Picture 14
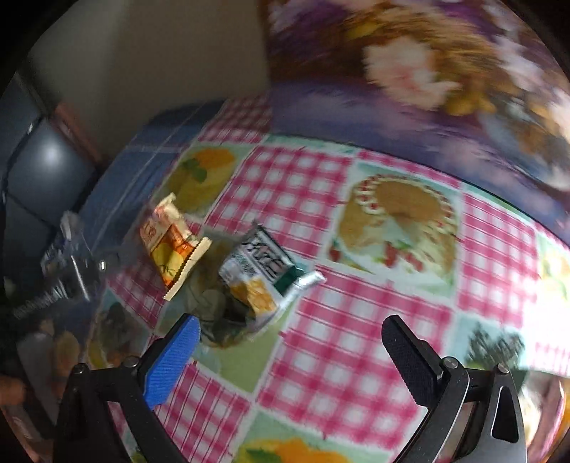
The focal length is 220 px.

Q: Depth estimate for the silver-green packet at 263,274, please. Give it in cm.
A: 15.3
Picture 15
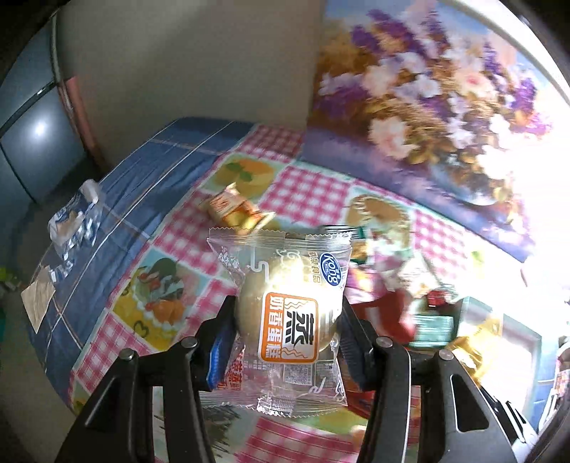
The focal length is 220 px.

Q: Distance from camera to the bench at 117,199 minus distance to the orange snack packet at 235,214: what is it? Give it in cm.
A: 6.2
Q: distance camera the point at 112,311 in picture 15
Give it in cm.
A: 23.1
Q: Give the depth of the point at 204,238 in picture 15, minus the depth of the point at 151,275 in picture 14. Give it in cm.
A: 9.3
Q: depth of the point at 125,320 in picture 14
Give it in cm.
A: 19.4
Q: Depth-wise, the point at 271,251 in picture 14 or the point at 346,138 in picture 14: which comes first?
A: point at 271,251 in picture 14
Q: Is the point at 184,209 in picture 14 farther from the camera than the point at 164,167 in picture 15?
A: no
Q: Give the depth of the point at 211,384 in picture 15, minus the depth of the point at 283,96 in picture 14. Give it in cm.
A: -14.3
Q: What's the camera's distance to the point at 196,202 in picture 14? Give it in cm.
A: 23.5
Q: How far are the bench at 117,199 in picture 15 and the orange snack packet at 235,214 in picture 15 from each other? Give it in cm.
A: 28.9
